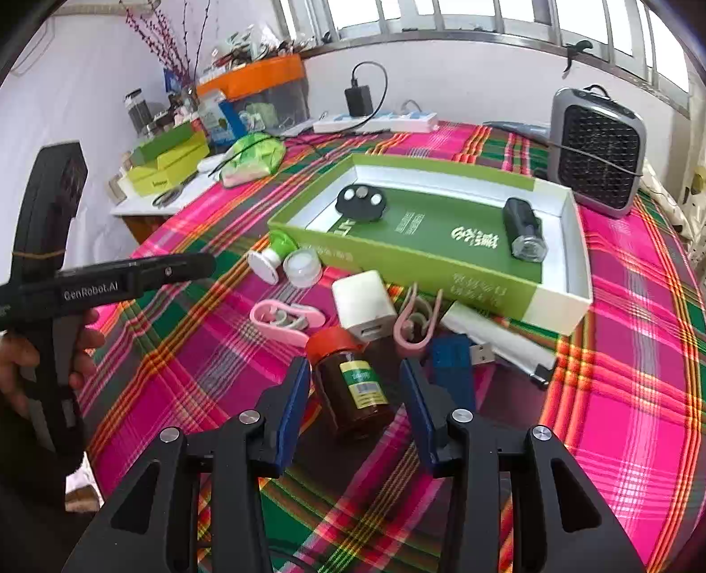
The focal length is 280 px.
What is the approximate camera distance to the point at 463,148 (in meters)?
0.354

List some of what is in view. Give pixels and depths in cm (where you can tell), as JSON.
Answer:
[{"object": "green box", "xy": [560, 303], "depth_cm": 12.3}, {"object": "clear round lid", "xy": [303, 267]}, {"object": "small black torch", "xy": [524, 229], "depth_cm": 17.6}, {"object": "small grey heater", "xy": [596, 150]}, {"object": "blue stick", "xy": [450, 367], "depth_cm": 12.6}, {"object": "red cap", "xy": [329, 343], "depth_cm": 13.5}]

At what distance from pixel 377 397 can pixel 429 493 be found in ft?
0.186

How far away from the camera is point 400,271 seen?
17.7 centimetres

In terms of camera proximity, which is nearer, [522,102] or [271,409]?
[271,409]

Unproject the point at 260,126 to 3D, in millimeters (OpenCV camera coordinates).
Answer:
(-239, -418, 596)

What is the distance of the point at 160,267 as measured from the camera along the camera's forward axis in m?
0.136

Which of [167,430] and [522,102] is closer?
[167,430]

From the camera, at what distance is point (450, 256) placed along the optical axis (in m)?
0.199

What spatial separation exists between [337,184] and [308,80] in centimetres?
59.3

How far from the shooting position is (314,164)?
15.15 inches

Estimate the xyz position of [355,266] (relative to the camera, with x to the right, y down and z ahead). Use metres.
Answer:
(0.001, -0.015, 0.197)

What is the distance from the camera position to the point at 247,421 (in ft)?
0.237

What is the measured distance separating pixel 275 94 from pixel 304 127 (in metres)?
0.122

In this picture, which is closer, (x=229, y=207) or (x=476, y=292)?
(x=476, y=292)

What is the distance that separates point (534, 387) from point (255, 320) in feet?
0.575

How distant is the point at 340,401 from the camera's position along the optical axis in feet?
0.368

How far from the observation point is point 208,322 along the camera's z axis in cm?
20.1
